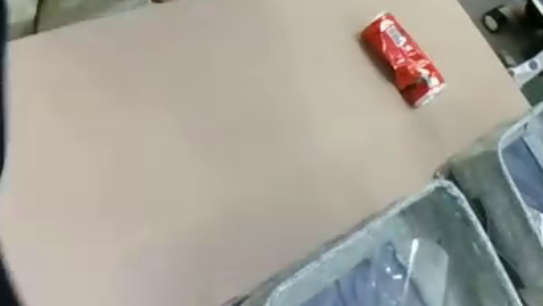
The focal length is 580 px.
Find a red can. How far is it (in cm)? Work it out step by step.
Position in the image: (417, 78)
Edge pixels: (374, 17), (431, 98)
Span in pixels = sqrt((431 - 374)**2 + (98 - 17)**2) = 99 px
Actual span ~ 13.0 cm
Distance = focal length * actual span / span in pixels = 580 * 13.0 / 99 = 76.2 cm
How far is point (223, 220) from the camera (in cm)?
53.7
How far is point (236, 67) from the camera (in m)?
0.623
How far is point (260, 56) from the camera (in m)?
0.648
